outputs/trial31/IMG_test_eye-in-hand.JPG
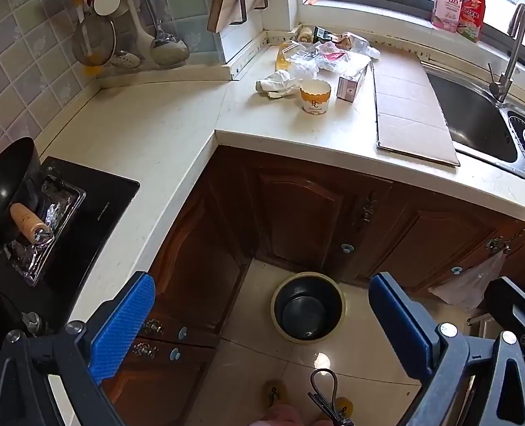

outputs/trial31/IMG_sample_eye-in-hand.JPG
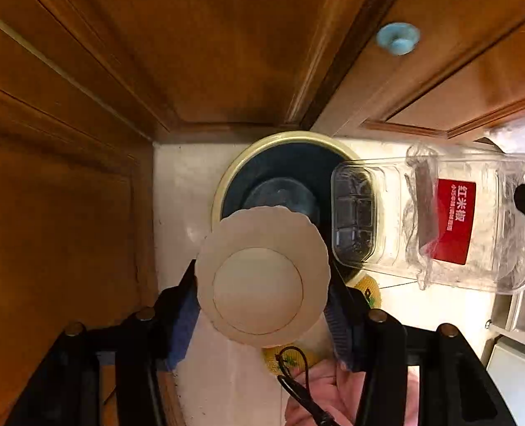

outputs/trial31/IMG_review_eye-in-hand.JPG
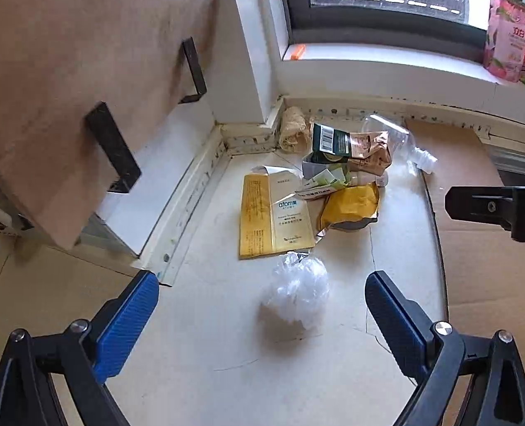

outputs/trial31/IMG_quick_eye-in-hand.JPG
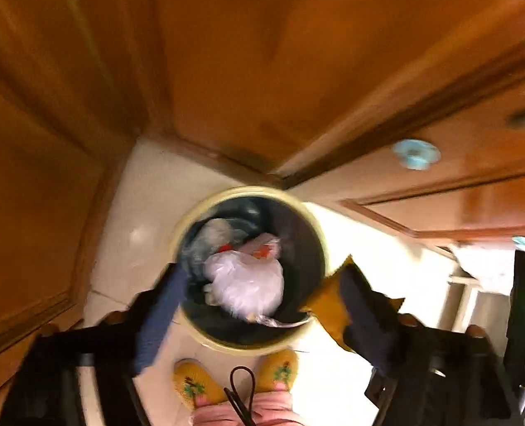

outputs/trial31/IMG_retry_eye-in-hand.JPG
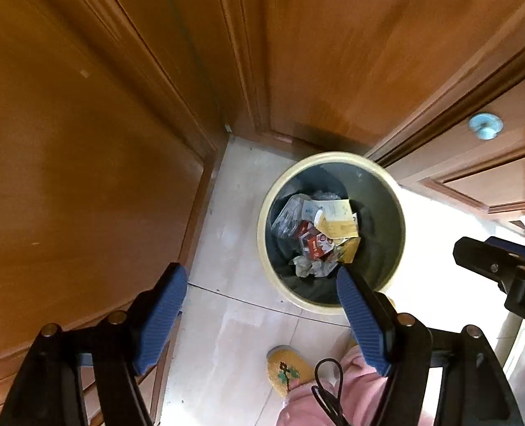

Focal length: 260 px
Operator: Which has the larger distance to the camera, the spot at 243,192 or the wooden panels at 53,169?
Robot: the spot at 243,192
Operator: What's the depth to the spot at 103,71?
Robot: roughly 14.2 centimeters
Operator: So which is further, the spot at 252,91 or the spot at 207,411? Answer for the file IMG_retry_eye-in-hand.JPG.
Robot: the spot at 207,411
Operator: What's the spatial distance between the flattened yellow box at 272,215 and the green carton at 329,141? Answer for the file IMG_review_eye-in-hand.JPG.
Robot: roughly 11.5 centimeters
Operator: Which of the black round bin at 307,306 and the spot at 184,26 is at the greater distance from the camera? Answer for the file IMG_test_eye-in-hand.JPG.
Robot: the black round bin at 307,306
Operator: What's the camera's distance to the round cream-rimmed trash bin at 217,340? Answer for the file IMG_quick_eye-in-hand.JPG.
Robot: roughly 31.6 centimeters
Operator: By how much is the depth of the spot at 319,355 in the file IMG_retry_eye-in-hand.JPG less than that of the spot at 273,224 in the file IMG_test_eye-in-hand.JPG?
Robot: 17.5 centimeters
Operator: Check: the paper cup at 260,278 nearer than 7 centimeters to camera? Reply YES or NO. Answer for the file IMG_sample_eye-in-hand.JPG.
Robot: NO
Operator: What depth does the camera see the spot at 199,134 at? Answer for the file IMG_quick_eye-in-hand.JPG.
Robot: roughly 41.3 centimeters
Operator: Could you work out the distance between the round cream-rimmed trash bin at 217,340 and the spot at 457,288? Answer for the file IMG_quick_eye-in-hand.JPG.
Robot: roughly 82.2 centimeters
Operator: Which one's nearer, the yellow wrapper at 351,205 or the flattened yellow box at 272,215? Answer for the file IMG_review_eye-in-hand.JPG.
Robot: the yellow wrapper
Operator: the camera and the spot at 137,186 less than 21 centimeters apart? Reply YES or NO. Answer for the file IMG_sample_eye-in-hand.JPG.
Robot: NO
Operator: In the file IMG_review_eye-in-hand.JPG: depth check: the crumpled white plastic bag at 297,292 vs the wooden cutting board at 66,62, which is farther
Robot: the crumpled white plastic bag
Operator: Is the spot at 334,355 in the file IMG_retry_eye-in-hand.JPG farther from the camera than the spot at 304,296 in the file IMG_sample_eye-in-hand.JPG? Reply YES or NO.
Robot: YES
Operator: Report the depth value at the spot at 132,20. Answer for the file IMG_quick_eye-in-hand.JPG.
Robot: roughly 15.4 centimeters
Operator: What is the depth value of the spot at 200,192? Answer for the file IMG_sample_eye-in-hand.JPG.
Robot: roughly 52.6 centimeters
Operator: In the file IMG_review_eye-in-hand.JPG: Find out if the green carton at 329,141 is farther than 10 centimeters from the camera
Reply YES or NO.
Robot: YES
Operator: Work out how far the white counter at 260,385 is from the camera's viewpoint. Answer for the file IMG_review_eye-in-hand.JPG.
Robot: roughly 20.5 centimeters
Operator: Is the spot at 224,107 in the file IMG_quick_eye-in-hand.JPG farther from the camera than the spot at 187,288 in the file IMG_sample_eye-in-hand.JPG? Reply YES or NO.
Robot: YES
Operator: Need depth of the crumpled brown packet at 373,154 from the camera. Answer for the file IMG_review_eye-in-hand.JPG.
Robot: roughly 29.1 centimeters
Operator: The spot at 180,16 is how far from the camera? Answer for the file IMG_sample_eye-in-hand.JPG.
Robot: roughly 14.1 centimeters
